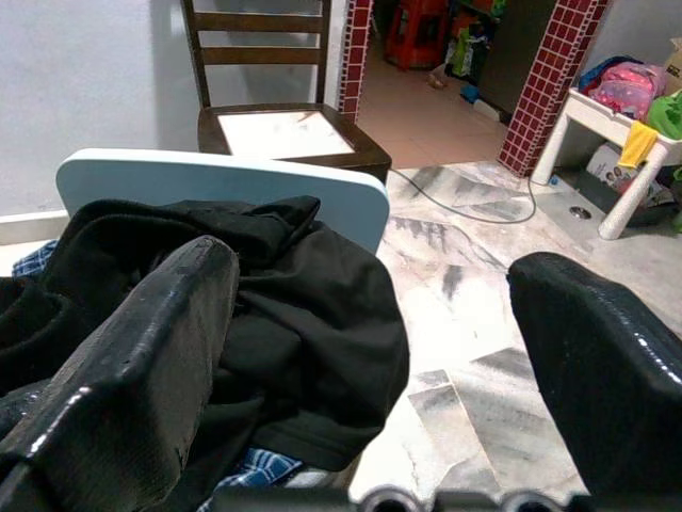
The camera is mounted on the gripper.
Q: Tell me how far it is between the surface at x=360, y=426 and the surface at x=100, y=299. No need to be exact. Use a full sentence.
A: The 3D distance between the surface at x=360, y=426 and the surface at x=100, y=299 comes to 207 mm.
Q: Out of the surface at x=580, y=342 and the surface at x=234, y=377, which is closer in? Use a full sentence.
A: Comparing the surface at x=580, y=342 with the surface at x=234, y=377, the nearer to the camera is the surface at x=580, y=342.
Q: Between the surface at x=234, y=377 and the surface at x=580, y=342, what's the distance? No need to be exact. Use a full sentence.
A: The 3D distance between the surface at x=234, y=377 and the surface at x=580, y=342 comes to 243 mm.
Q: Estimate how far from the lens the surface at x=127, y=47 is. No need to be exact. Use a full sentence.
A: The distance from the camera to the surface at x=127, y=47 is 1063 mm.
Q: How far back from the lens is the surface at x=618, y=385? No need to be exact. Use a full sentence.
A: The camera sees the surface at x=618, y=385 at a depth of 65 mm.
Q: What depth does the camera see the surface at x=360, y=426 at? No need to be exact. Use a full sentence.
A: The distance between the lens and the surface at x=360, y=426 is 301 mm.
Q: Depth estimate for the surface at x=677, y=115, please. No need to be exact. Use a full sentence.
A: The surface at x=677, y=115 is at a depth of 1371 mm.
